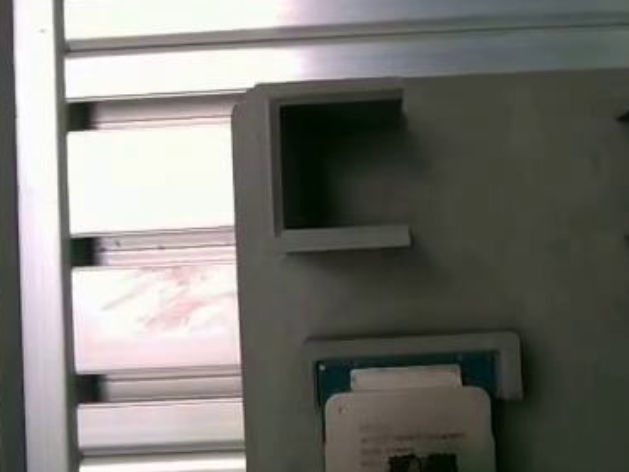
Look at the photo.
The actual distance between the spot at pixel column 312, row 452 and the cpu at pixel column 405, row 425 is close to 3.1 cm.
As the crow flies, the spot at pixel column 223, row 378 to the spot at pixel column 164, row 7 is 11.0 cm.
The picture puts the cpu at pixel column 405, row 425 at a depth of 17.0 cm.
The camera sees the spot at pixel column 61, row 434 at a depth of 20.2 cm.
